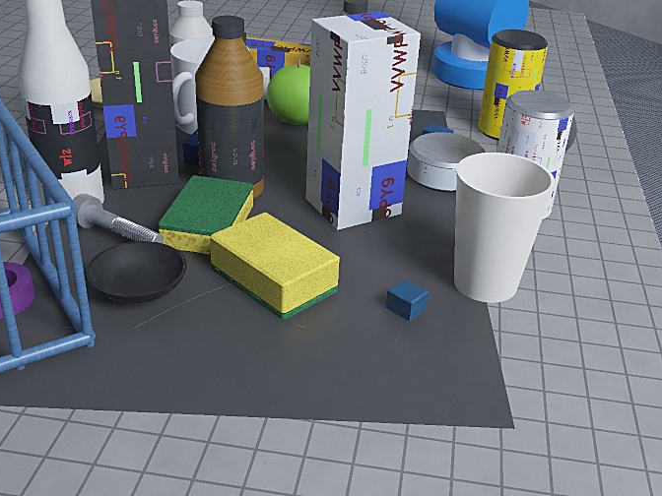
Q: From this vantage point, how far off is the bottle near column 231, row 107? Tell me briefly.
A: Looks like 76.6 cm.
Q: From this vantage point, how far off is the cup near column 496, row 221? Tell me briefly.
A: Looks like 64.3 cm.
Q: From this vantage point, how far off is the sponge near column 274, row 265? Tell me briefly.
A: Looks like 66.6 cm.
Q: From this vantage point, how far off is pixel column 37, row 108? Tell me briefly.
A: Looks like 72.6 cm.
